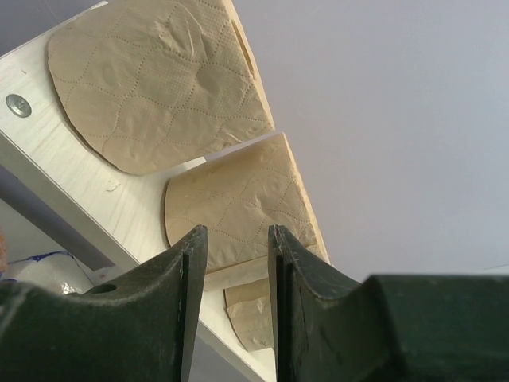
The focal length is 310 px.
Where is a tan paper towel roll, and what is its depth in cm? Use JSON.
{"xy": [250, 190], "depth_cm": 22.7}
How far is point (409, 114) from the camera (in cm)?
39.4
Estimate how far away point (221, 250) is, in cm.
23.3
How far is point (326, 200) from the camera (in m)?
0.478
